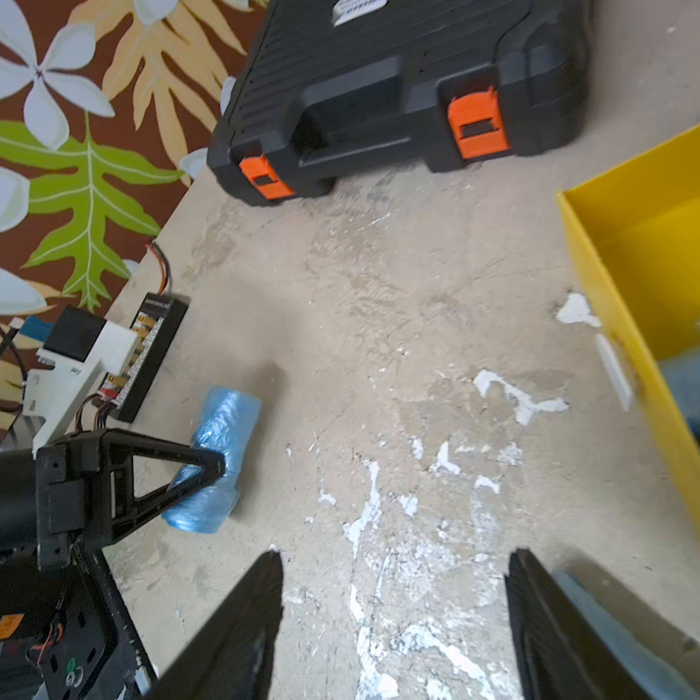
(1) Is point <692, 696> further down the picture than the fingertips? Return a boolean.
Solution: True.
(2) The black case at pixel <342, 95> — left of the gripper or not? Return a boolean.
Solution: true
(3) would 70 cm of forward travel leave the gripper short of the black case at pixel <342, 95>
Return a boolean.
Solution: false
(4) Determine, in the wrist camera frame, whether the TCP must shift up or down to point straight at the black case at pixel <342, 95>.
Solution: Needs to go up.
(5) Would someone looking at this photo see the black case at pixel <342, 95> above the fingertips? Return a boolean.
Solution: True.
